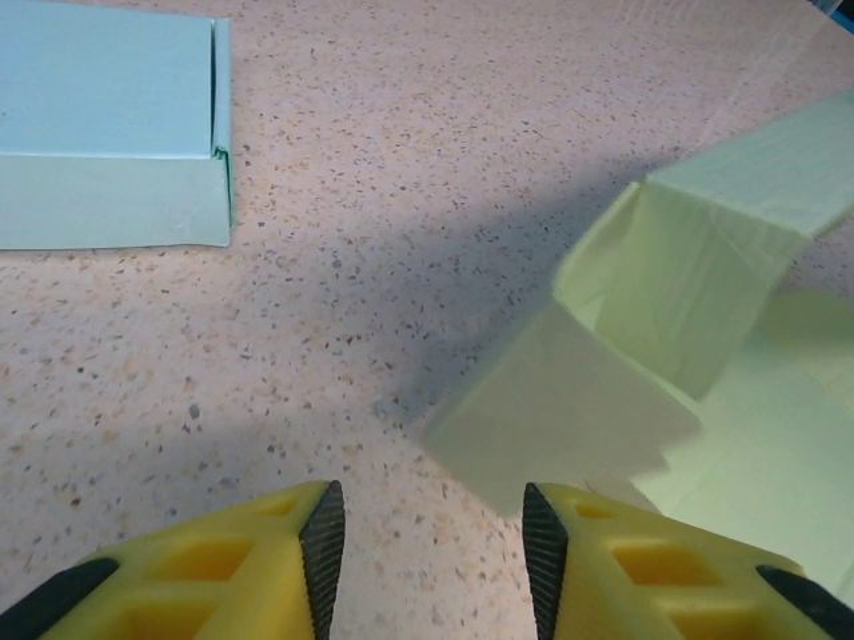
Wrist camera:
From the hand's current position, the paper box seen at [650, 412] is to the right.
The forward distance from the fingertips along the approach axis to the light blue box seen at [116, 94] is 143 mm.
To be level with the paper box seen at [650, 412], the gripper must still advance 24 mm.
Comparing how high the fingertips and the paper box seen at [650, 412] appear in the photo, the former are lower.
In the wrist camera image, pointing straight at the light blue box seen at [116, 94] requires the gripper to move up.
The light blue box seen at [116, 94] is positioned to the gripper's left.
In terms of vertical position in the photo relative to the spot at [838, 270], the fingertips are further down.
